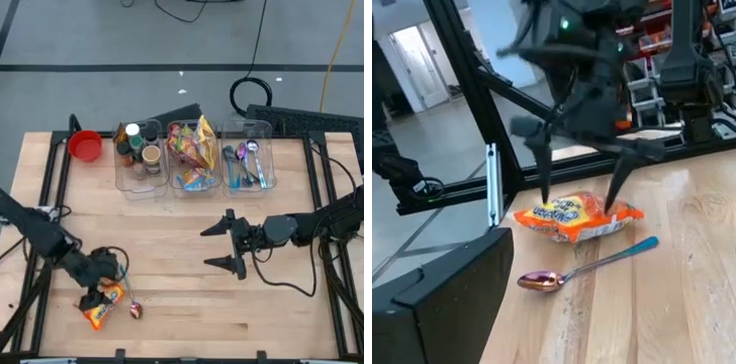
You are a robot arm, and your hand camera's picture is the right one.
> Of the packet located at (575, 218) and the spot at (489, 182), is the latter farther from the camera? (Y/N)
Y
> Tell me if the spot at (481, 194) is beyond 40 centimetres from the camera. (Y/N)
Y
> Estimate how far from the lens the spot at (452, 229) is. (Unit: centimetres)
250.9
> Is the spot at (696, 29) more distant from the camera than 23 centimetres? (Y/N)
Y
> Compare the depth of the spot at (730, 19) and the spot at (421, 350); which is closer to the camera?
spot at (421, 350)
